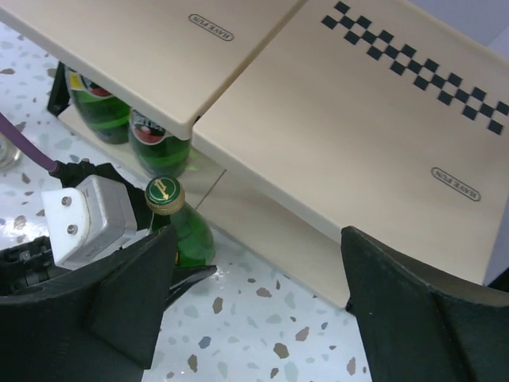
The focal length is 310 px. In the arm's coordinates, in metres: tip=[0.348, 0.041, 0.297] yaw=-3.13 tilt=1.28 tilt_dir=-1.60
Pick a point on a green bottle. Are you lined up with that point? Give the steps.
Green bottle: pixel (165, 195)
Spot straight below the gripper: (229, 293)
Offset right in the picture ≈ -0.057 m
Offset up in the picture ≈ 0.046 m
Picture right, in the arm's axes = (cos(yaw), sin(yaw)) = (cos(-3.13), sin(-3.13)) = (-1.000, -0.012)
Picture up, in the arm's axes = (-sin(yaw), cos(yaw)) = (0.012, -1.000)
Move = offset right · picture right + offset up · picture up = -0.057 · (-1.000, -0.012) + 0.046 · (0.012, -1.000) = (0.058, -0.045) m
Target = tip + move = (0.348, 0.041) + (0.058, -0.045) = (0.406, -0.004) m
Length of the move = √(0.058² + (-0.045)²) = 0.073 m
Lined up (within 0.02 m)? 0.073 ≥ 0.02, so no
